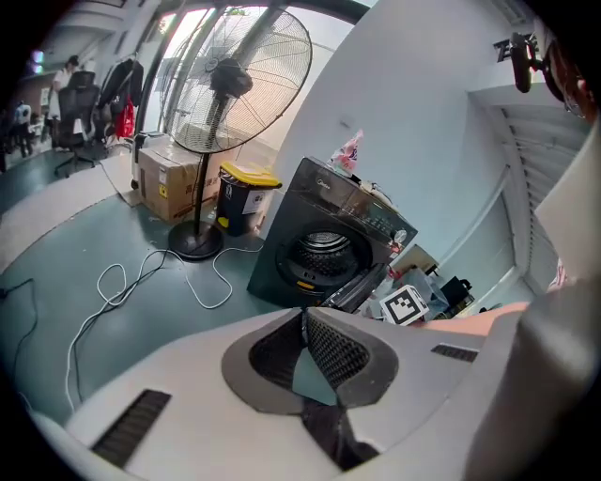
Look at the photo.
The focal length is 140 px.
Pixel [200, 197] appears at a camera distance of 749mm.
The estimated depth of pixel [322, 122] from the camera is 903mm.
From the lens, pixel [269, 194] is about 1117mm away.
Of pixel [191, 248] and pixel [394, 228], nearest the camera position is pixel [394, 228].
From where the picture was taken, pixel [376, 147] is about 951mm away.
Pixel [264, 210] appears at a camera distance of 1231mm.
